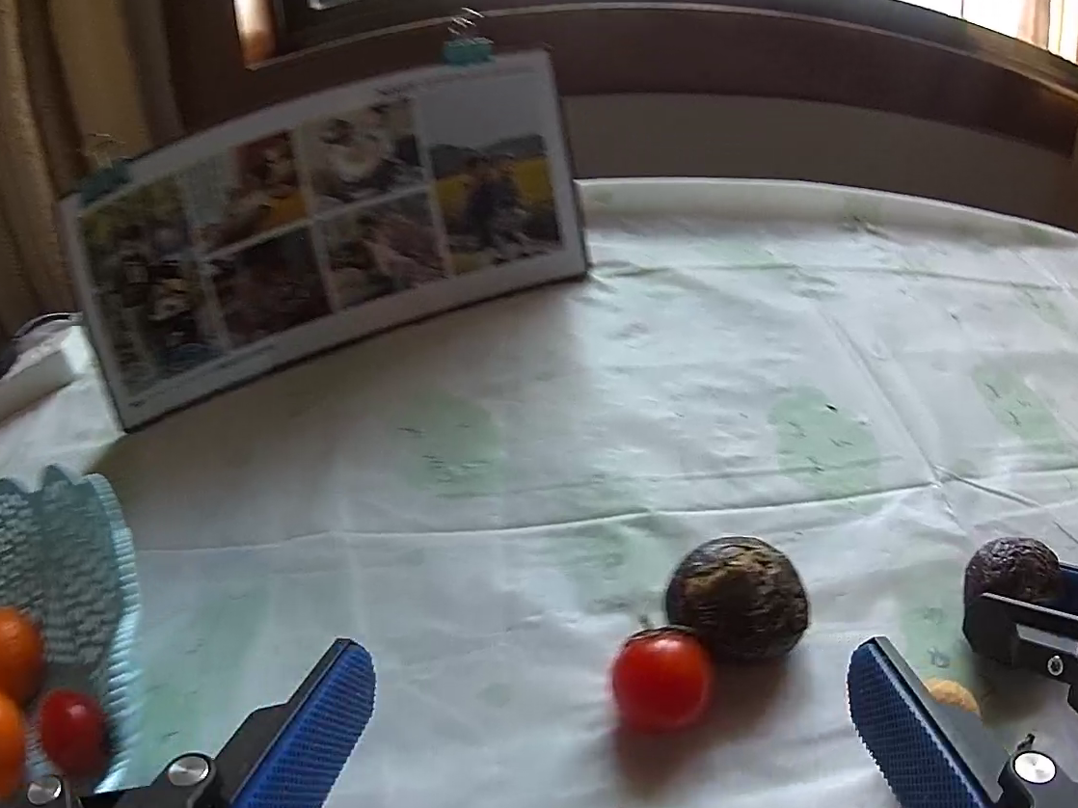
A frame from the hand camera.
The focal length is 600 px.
Query: Could a parallel gripper set to 60 mm close around the red tomato at pixel (x=662, y=676)?
Result: Yes
